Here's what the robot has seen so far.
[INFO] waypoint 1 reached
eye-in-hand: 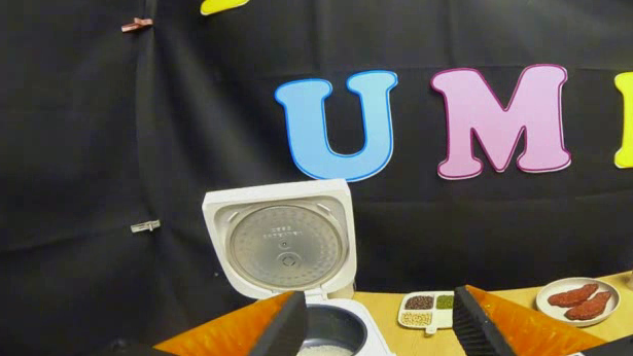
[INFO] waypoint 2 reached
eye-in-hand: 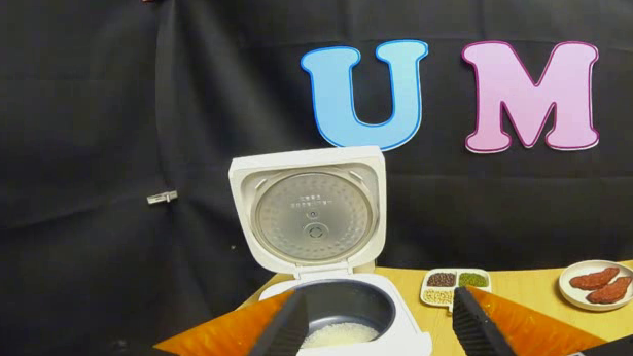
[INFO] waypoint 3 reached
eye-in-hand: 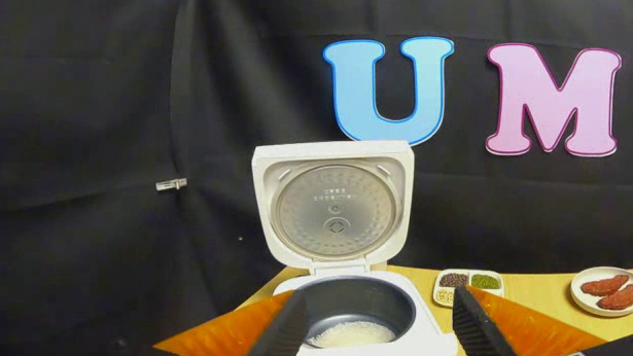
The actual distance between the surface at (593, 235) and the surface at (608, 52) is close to 556 mm.
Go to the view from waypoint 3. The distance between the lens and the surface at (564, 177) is 650 mm.
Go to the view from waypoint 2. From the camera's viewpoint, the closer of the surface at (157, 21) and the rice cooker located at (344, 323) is the rice cooker located at (344, 323).
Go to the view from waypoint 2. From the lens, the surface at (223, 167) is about 1003 mm away.
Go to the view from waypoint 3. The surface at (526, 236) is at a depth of 726 mm.
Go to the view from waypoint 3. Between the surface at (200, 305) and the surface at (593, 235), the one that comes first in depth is the surface at (593, 235).
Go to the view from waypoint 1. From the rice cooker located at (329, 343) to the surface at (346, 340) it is 40 mm.
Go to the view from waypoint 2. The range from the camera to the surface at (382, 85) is 775 mm.
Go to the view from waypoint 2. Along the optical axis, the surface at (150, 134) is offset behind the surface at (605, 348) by 896 mm.
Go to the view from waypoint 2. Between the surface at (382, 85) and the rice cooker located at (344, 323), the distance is 622 mm.
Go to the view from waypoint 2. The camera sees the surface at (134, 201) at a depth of 907 mm.
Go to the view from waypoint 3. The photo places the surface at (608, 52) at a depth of 511 mm.
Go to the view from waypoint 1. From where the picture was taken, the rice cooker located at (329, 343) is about 572 mm away.
